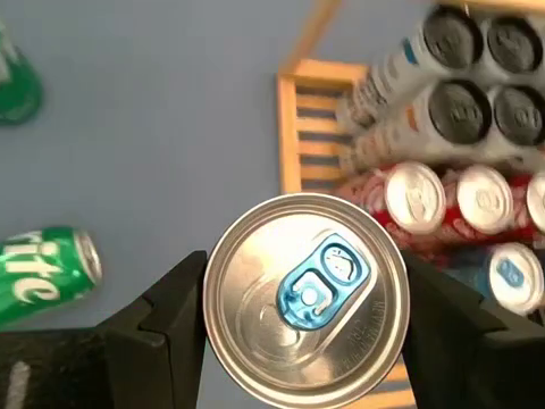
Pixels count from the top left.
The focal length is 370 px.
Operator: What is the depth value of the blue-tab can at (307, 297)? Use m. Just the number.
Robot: 0.084
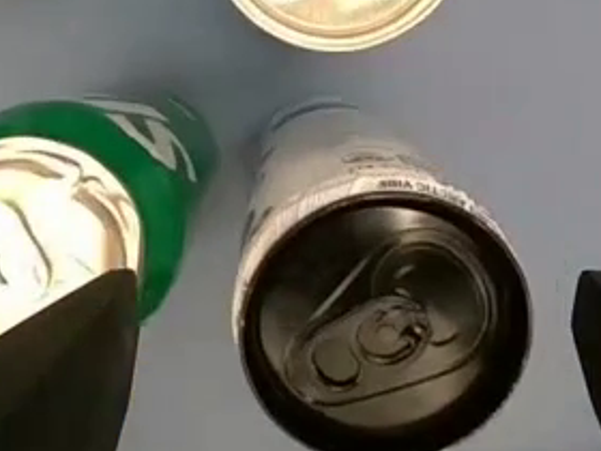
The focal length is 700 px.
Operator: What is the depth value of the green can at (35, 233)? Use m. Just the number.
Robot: 0.149
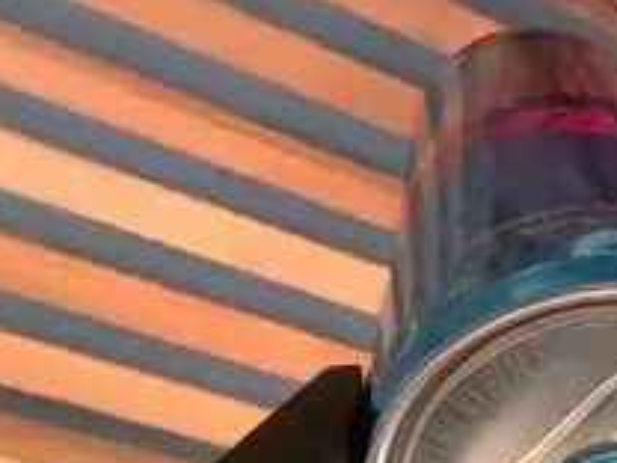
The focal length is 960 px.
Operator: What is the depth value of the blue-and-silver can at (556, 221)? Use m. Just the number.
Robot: 0.094
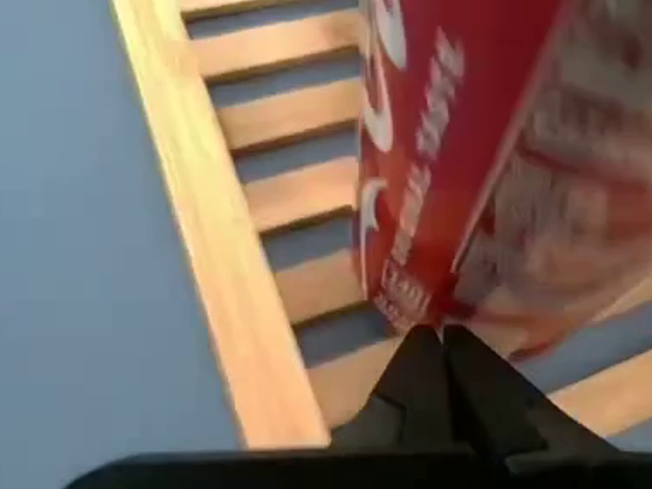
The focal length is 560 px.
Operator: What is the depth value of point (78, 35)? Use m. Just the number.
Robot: 0.180
